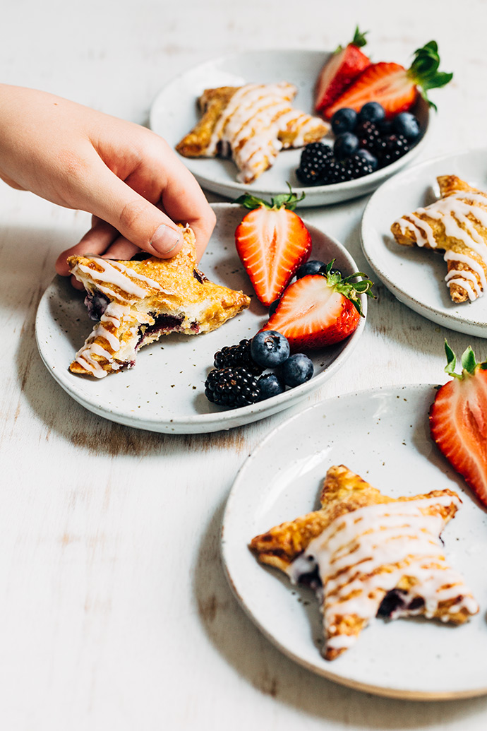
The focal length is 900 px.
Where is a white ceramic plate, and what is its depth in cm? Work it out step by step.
Position in the image: (182, 355)
Edges: (56, 378), (365, 303)
Size in the image = sqrt((365 - 56)**2 + (378 - 303)**2) = 318 px
Real size ~ 15.0 cm
Depth = focal length * real size / size in the image = 900 * 15.0 / 318 = 42.5 cm
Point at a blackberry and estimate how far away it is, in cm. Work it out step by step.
Position in the image: (231, 388)
Edges: (205, 384), (259, 390)
Size in the image = sqrt((259 - 205)**2 + (390 - 384)**2) = 54 px
Real size ~ 2.4 cm
Depth = focal length * real size / size in the image = 900 * 2.4 / 54 = 40.0 cm
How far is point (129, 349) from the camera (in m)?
0.423
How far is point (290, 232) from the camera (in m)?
0.458
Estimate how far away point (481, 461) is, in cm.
37.2
